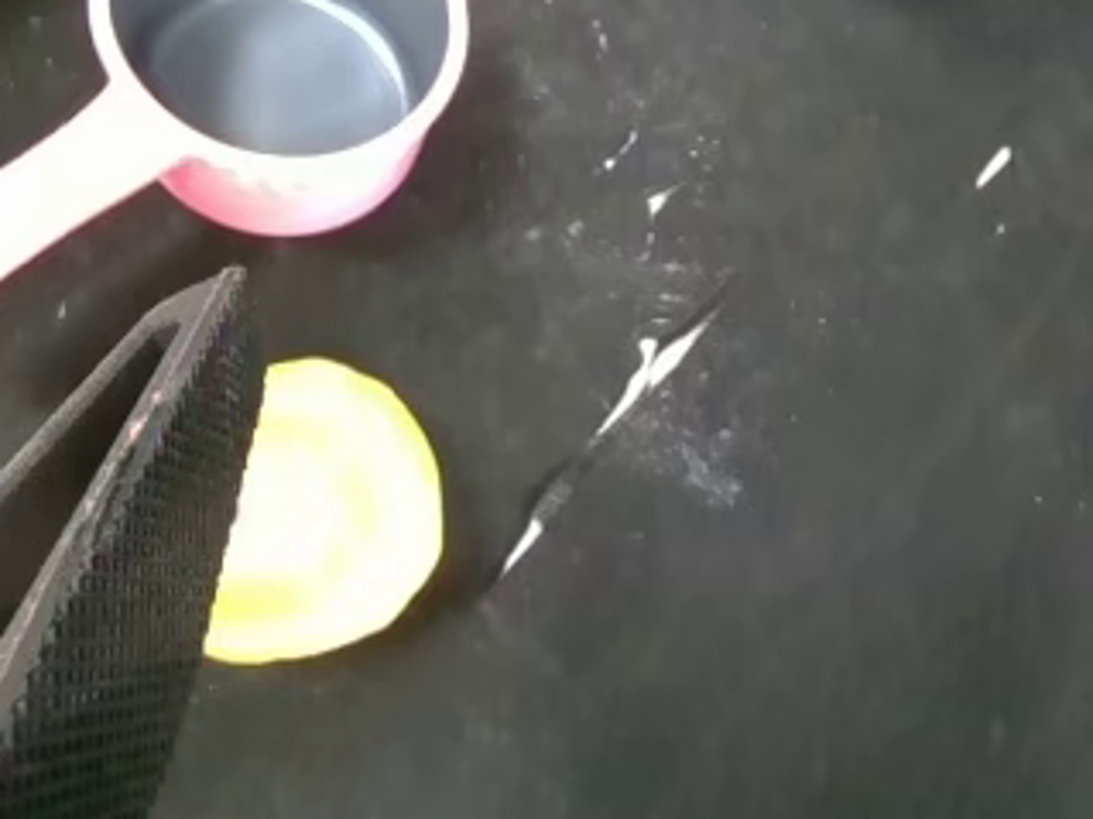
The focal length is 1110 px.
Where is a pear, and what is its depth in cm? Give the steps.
Location: (323, 512)
Endpoints: (309, 655), (374, 378)
Span in the image = sqrt((374 - 309)^2 + (655 - 378)^2) = 285 px
Actual span ≈ 6.2 cm
Distance from the camera = focal length * actual span / span in the image = 1110 * 6.2 / 285 = 24.1 cm
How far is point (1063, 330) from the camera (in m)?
0.379
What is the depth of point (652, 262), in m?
0.338
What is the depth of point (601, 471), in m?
0.314
